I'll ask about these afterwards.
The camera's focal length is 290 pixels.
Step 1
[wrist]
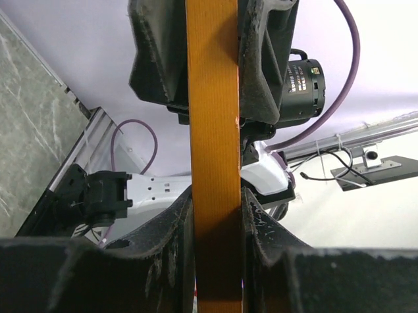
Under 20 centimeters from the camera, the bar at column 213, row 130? Yes.
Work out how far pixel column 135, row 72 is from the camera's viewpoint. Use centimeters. 13.8 centimeters.
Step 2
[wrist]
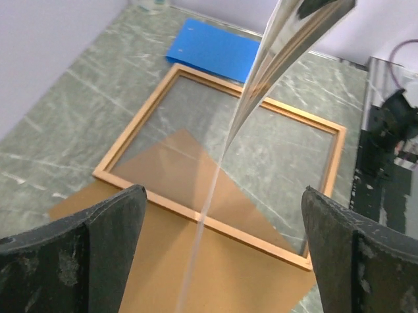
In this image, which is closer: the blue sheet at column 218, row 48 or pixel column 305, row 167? Pixel column 305, row 167.
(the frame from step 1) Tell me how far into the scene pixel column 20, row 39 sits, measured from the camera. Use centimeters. 58.2 centimeters.
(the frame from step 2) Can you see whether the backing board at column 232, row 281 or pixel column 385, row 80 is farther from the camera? Pixel column 385, row 80.
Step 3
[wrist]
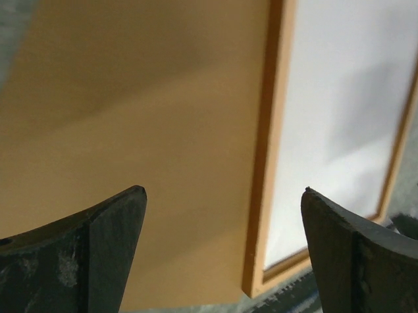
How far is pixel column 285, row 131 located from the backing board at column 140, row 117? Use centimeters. 16.5 centimeters.
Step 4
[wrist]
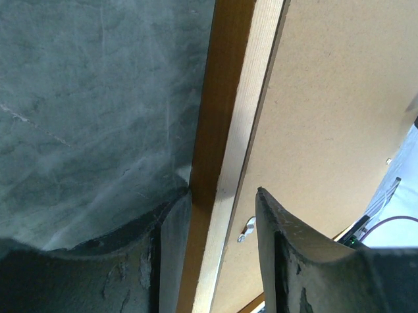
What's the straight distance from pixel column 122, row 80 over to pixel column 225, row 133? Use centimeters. 4.8 centimeters.
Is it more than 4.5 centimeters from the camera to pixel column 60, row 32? Yes.
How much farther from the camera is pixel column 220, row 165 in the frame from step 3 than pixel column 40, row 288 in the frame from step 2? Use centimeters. 20.6 centimeters.
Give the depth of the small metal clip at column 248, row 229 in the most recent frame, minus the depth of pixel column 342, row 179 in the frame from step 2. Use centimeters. -38.9 centimeters.
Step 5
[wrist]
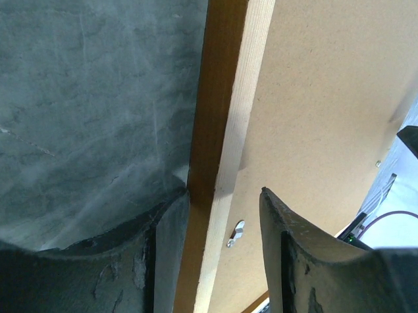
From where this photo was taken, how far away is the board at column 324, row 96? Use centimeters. 18.7 centimeters.
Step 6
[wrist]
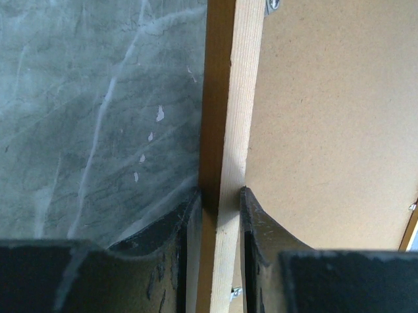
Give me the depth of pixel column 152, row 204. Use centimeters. 14.2 centimeters.
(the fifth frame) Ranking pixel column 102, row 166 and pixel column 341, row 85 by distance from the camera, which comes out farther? Pixel column 341, row 85.
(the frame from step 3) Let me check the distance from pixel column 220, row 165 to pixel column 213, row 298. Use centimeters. 17.2 centimeters.
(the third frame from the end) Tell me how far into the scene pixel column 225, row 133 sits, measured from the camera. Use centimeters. 12.7 centimeters.
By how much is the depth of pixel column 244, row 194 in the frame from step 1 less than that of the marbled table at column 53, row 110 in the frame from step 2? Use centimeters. 51.9 centimeters.
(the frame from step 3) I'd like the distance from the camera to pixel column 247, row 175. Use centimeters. 30.3 centimeters.
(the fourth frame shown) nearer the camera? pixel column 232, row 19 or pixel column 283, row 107 Pixel column 232, row 19.
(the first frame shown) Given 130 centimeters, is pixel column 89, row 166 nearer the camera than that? Yes.
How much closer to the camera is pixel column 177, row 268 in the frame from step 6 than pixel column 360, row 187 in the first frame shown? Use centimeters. 52.8 centimeters.
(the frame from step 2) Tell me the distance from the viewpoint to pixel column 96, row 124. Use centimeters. 63.3 centimeters.
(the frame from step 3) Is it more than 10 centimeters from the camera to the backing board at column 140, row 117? Yes.
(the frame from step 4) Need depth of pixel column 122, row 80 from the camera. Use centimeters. 10.1 centimeters.
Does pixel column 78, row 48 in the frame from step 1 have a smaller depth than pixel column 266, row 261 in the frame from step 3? No.
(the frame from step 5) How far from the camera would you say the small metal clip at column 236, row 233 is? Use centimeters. 19.3 centimeters.
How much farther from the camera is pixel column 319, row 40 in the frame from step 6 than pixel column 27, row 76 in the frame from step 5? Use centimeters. 6.7 centimeters.
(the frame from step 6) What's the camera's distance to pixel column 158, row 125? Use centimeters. 12.9 centimeters.
